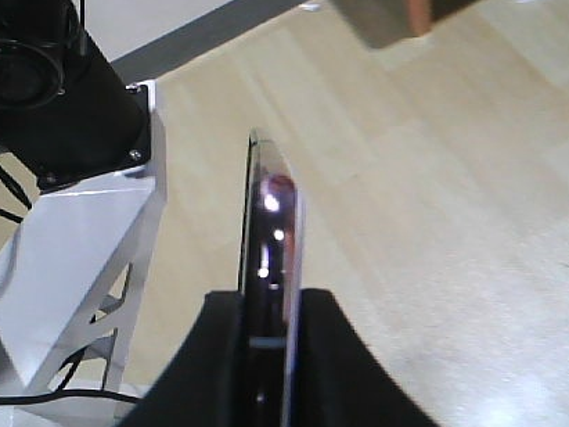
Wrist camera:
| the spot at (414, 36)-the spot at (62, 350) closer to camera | the spot at (62, 350) |
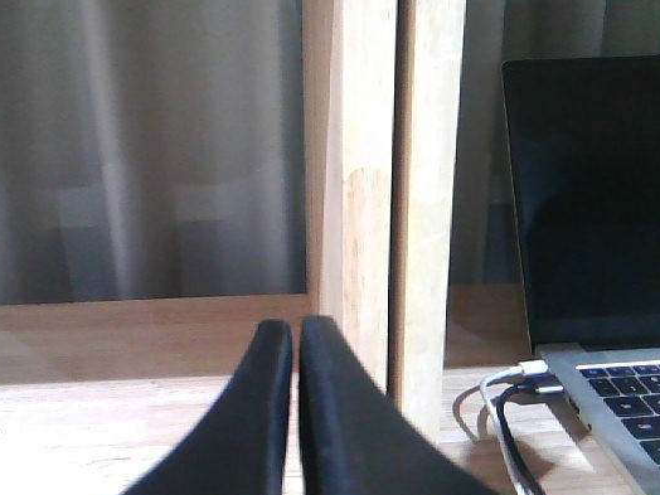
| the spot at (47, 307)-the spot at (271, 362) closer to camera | the spot at (271, 362) |
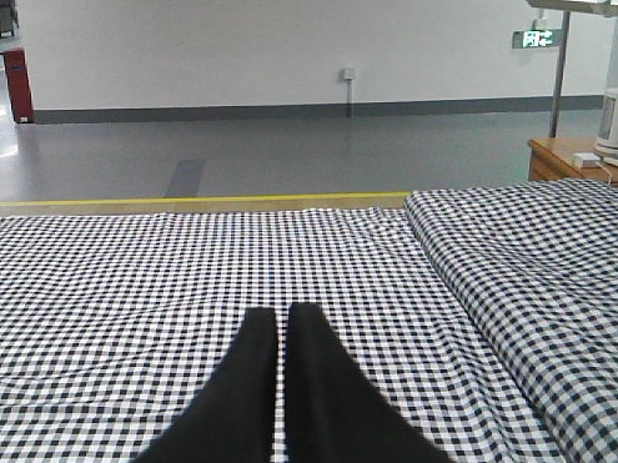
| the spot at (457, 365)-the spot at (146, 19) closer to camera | the spot at (457, 365) |
